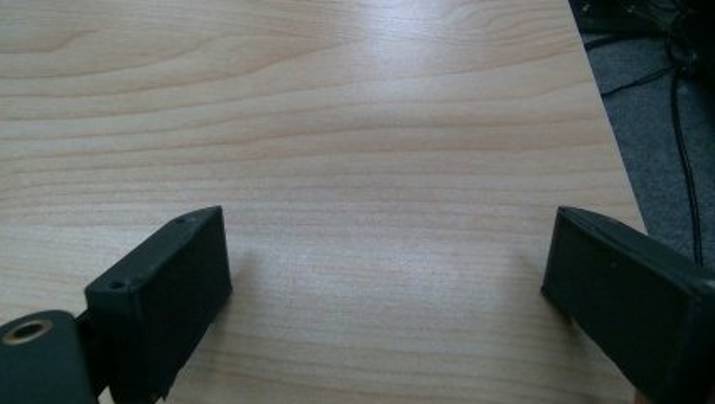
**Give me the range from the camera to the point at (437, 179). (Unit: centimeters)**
Roughly 11.5cm from the viewpoint.

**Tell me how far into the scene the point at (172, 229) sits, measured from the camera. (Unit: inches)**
About 3.0in.

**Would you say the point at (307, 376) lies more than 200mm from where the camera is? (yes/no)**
No

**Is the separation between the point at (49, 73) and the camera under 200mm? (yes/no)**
Yes

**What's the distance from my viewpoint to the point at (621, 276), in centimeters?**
It's roughly 6.4cm from the lens.

